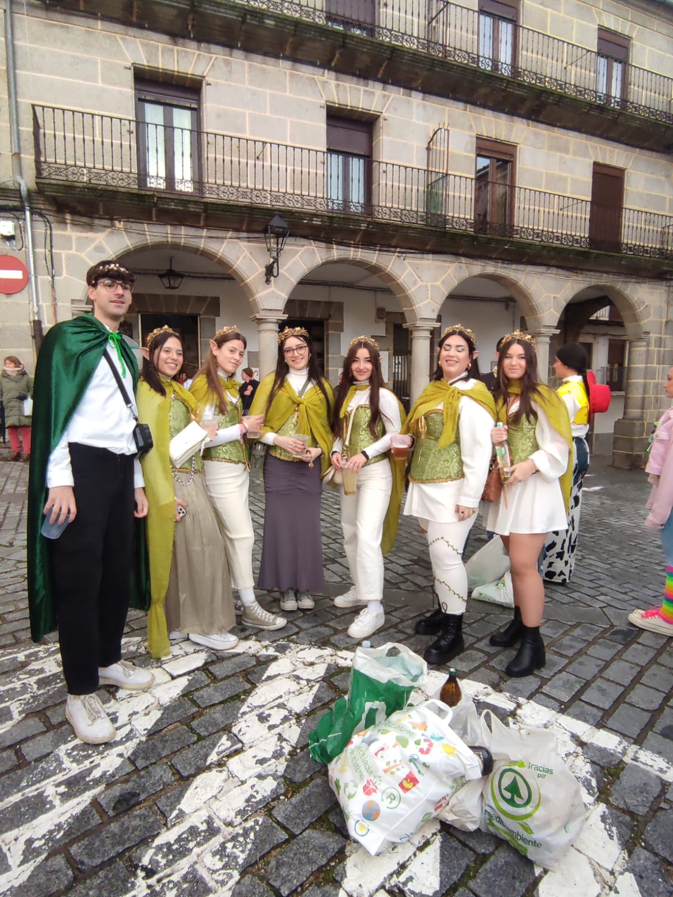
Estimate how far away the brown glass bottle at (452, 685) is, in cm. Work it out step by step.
Endpoints: (456, 670), (441, 701)
Physical size ≈ 13.5 cm
Size in pixels = √((456 - 441)² + (701 - 670)²) = 34 px
Focal length ≈ 530 px
Depth = focal length · physical size / size in pixels = 530 · 13.5 / 34 = 210.4 cm
